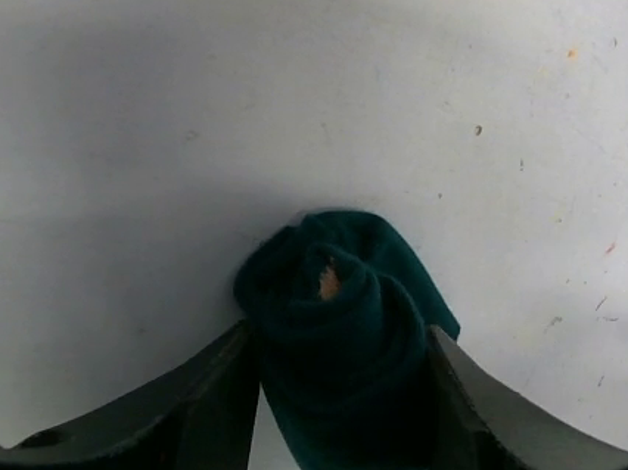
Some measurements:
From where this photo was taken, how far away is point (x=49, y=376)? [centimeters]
13.5 centimeters
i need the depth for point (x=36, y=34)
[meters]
0.112 meters
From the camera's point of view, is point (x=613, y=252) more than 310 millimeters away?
no
